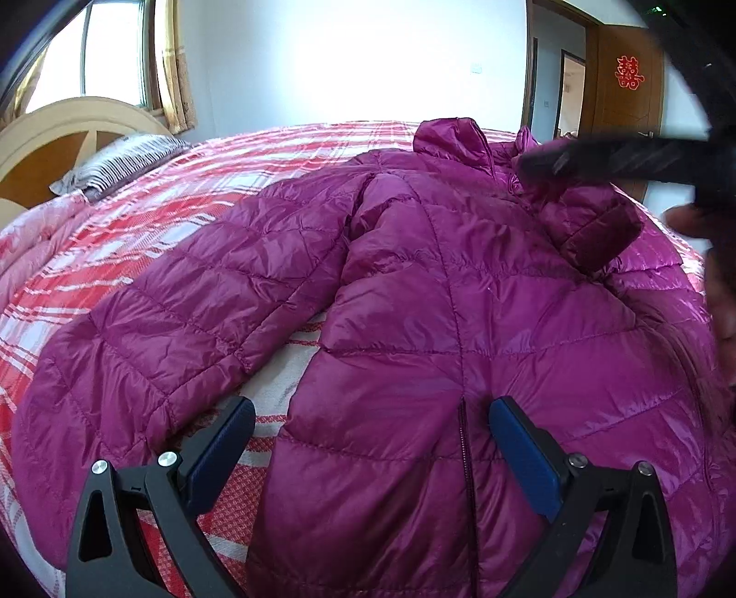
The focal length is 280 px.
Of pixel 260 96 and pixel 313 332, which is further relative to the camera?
pixel 260 96

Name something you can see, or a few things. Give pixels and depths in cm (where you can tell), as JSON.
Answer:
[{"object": "magenta quilted puffer jacket", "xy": [414, 285], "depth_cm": 14.2}, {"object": "wooden door", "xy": [626, 106]}, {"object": "striped pillow", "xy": [124, 161]}]

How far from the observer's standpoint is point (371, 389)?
10.8 centimetres

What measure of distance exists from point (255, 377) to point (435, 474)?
101mm

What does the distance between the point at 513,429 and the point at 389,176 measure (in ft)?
0.654

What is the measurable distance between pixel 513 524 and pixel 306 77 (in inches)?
91.14

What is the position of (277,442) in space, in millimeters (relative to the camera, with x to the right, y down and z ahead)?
(-35, 48, 96)

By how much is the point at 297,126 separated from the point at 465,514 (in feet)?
4.449

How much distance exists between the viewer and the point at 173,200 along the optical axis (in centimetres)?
36.5

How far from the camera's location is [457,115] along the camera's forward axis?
1666 millimetres

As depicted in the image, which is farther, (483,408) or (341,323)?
(341,323)

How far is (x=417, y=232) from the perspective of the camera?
0.165 metres

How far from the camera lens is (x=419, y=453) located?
0.093m

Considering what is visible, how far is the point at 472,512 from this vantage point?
82mm

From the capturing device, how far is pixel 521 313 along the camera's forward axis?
0.464 ft

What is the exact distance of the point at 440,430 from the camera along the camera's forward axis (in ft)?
0.331

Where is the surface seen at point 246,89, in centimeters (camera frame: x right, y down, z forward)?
(-92.1, -168.3, 145.2)
